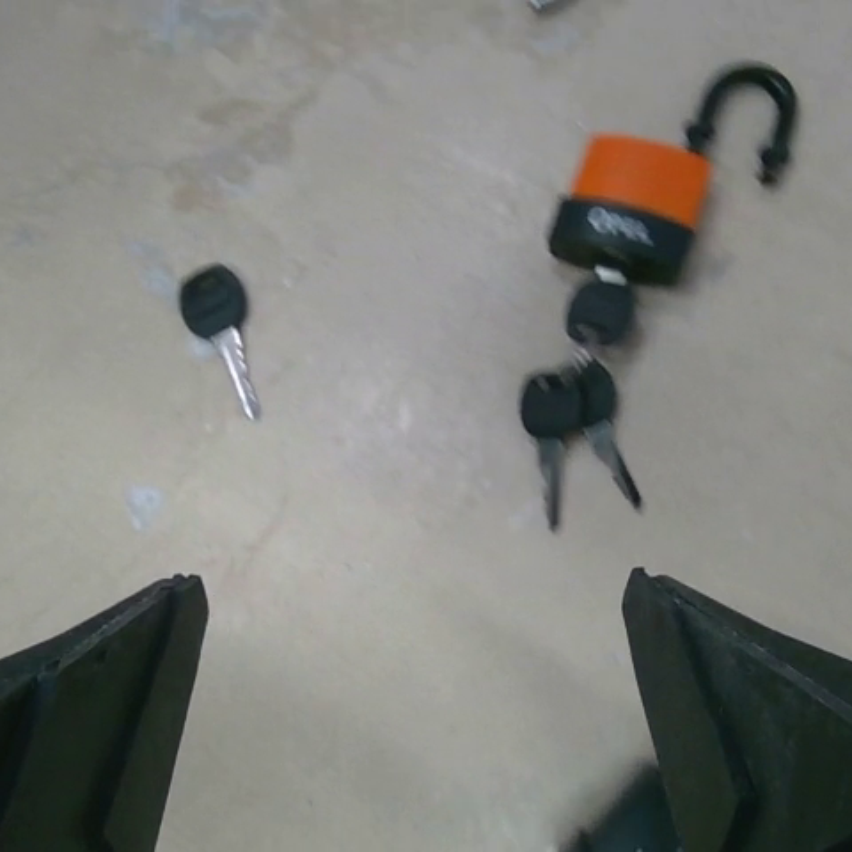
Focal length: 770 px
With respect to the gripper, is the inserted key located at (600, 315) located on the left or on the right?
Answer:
right
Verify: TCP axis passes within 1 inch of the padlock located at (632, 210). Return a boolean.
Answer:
false
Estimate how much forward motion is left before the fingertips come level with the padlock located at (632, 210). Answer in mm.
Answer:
140 millimeters
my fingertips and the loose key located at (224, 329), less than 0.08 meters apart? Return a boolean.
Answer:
false
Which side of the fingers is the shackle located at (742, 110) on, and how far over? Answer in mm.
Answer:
right 112 millimeters
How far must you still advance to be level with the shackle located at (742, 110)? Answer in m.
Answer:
0.182 meters
